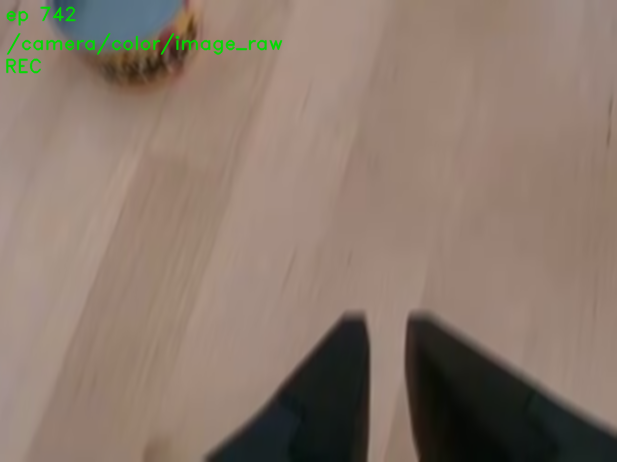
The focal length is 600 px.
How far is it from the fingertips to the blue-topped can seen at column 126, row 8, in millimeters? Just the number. 235
